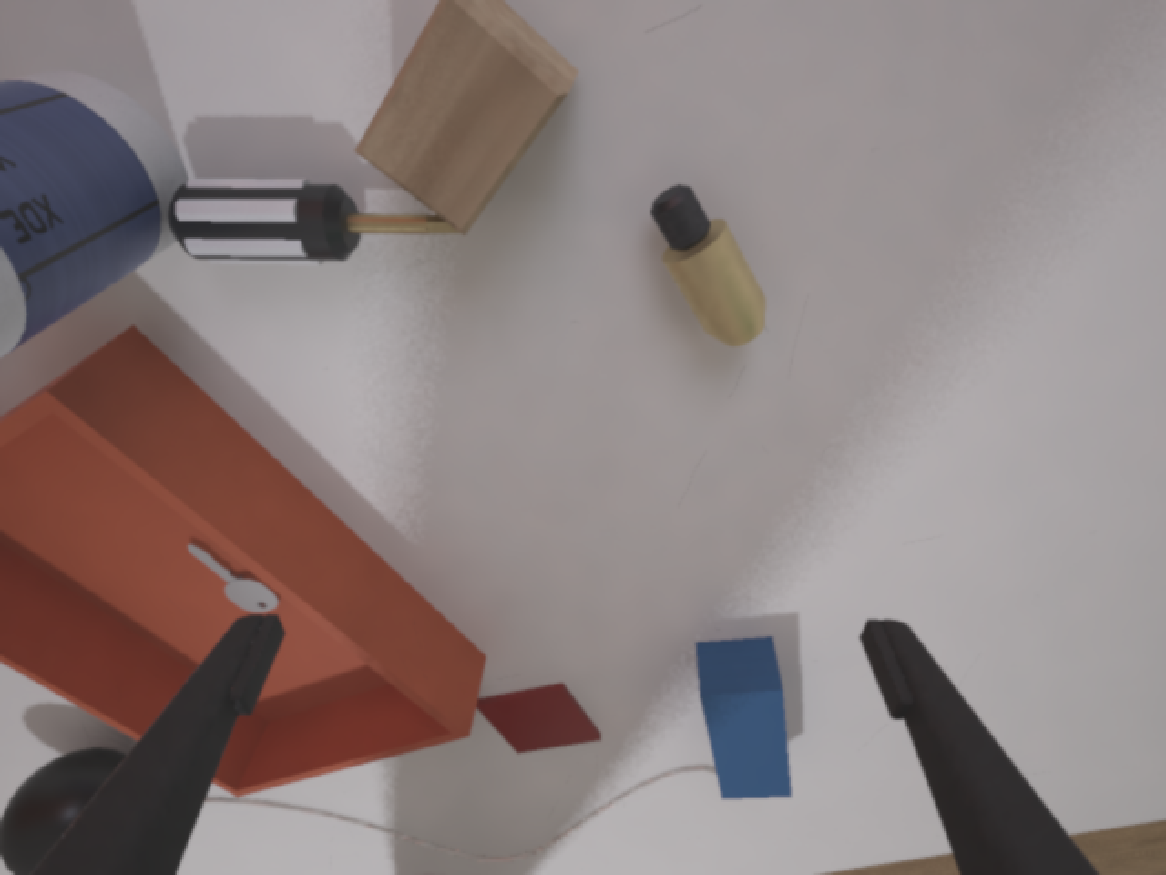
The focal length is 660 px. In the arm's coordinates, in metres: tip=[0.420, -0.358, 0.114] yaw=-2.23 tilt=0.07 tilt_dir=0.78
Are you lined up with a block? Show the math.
Block: pixel (465, 106)
Going straight down, the gripper lands at: (600, 342)
Offset right in the picture ≈ -0.029 m
Offset up in the picture ≈ 0.071 m
Picture right, in the arm's axes = (cos(yaw), sin(yaw)) = (cos(-2.23), sin(-2.23)) = (-0.612, -0.790)
Picture up, in the arm's axes = (-sin(yaw), cos(yaw)) = (0.790, -0.612)
Move = offset right × picture right + offset up × picture up = -0.029 × (-0.612, -0.790) + 0.071 × (0.790, -0.612) = (0.074, -0.021) m
Goal = tip + move = (0.420, -0.358) + (0.074, -0.021) = (0.494, -0.379) m
Length of the move = √(0.074² + (-0.021)²) = 0.077 m
Lined up (within 0.02 m)? 0.077 ≥ 0.02, so no
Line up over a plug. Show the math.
Plug: pixel (709, 268)
Going straight down, the gripper lands at: (600, 342)
Offset right in the picture ≈ 0.028 m
Offset up in the picture ≈ 0.033 m
Picture right, in the arm's axes = (cos(yaw), sin(yaw)) = (cos(-2.23), sin(-2.23)) = (-0.612, -0.790)
Picture up, in the arm's axes = (-sin(yaw), cos(yaw)) = (0.790, -0.612)
Move = offset right × picture right + offset up × picture up = 0.028 × (-0.612, -0.790) + 0.033 × (0.790, -0.612) = (0.009, -0.042) m
Goal = tip + move = (0.420, -0.358) + (0.009, -0.042) = (0.429, -0.400) m
Length of the move = √(0.009² + (-0.042)²) = 0.043 m
Already lined up (within 0.02 m)? 0.043 ≥ 0.02, so no
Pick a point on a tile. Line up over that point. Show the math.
Tile: pixel (538, 719)
Going straight down, the gripper lands at: (600, 342)
Offset right in the picture ≈ -0.025 m
Offset up in the picture ≈ -0.212 m
Picture right, in the arm's axes = (cos(yaw), sin(yaw)) = (cos(-2.23), sin(-2.23)) = (-0.612, -0.790)
Picture up, in the arm's axes = (-sin(yaw), cos(yaw)) = (0.790, -0.612)
Move = offset right × picture right + offset up × picture up = -0.025 × (-0.612, -0.790) + (-0.212) × (0.790, -0.612) = (-0.152, 0.149) m
Goal = tip + move = (0.420, -0.358) + (-0.152, 0.149) = (0.268, -0.209) m
Length of the move = √((-0.152)² + 0.149²) = 0.213 m
Already lined up (within 0.02 m)? 0.213 ≥ 0.02, so no
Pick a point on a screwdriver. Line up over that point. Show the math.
Screwdriver: pixel (279, 221)
Going straight down, the gripper lands at: (600, 342)
Offset right in the picture ≈ -0.080 m
Offset up in the picture ≈ 0.042 m
Picture right, in the arm's axes = (cos(yaw), sin(yaw)) = (cos(-2.23), sin(-2.23)) = (-0.612, -0.790)
Picture up, in the arm's axes = (-sin(yaw), cos(yaw)) = (0.790, -0.612)
Move = offset right × picture right + offset up × picture up = -0.080 × (-0.612, -0.790) + 0.042 × (0.790, -0.612) = (0.082, 0.037) m
Goal = tip + move = (0.420, -0.358) + (0.082, 0.037) = (0.502, -0.321) m
Length of the move = √(0.082² + 0.037²) = 0.090 m
Already lined up (within 0.02 m)? 0.090 ≥ 0.02, so no
